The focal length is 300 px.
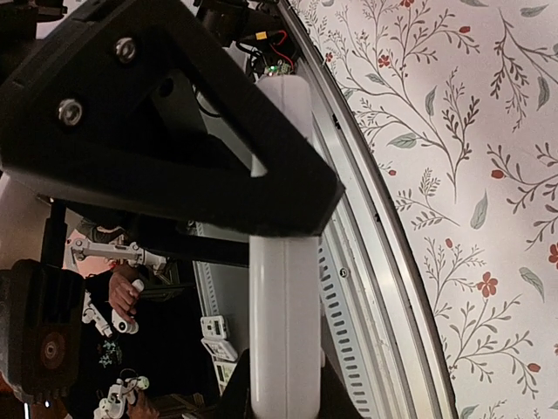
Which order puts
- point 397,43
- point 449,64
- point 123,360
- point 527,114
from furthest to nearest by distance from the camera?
point 123,360 → point 397,43 → point 449,64 → point 527,114

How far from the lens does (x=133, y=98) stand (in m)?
0.066

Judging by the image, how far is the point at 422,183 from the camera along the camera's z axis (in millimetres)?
245

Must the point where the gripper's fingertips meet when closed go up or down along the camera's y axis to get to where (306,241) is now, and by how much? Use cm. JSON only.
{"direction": "up", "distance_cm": 4.5}

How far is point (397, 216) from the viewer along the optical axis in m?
0.271

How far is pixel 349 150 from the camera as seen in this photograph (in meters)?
0.320

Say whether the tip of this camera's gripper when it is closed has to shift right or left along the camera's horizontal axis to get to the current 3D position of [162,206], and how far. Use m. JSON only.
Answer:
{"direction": "left", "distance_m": 0.025}

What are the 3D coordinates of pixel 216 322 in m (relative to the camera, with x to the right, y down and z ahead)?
(-0.129, 0.232, 0.566)

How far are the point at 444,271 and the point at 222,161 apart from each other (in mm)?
201

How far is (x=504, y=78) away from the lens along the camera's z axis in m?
0.175

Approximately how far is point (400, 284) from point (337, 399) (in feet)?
0.735

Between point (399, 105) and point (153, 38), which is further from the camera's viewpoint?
point (399, 105)

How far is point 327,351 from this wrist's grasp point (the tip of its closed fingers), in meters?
0.276

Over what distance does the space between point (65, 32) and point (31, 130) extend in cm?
3.6

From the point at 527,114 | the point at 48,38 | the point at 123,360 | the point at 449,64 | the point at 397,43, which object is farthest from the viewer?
the point at 123,360

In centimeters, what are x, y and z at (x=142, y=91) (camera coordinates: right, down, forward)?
(-3.5, -3.0, 6.7)

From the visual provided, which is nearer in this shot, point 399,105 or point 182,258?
point 182,258

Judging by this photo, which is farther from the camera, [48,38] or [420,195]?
[420,195]

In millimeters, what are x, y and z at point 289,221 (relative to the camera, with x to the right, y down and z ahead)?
(2, 3, 61)

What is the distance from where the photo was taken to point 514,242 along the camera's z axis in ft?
0.569

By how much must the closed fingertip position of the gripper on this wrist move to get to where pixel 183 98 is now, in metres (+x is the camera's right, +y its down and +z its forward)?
(-0.041, -0.098, 0.020)

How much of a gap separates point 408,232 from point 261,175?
0.228 metres

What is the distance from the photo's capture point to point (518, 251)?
171mm

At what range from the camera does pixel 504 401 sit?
0.158m

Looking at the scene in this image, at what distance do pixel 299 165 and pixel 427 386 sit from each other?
0.269m

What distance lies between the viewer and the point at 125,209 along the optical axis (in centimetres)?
6.1

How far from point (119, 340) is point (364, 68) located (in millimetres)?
934
